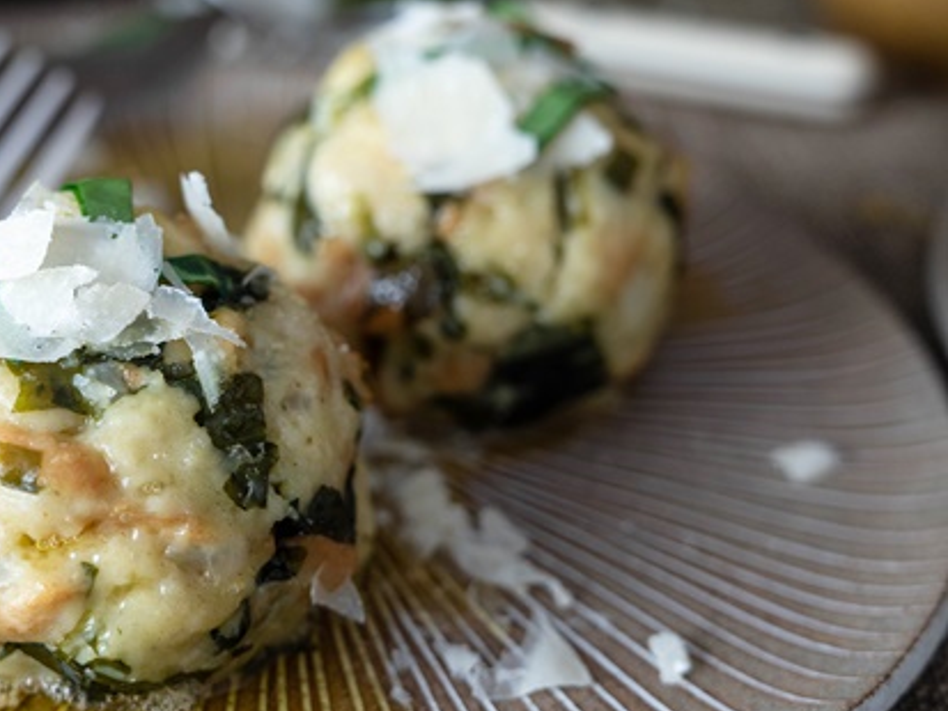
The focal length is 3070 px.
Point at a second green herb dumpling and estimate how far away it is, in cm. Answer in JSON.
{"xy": [476, 216], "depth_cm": 43.4}
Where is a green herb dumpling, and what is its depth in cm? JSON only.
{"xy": [106, 452], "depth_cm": 37.7}
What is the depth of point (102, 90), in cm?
51.6
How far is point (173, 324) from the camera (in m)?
0.382
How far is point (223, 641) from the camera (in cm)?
38.1
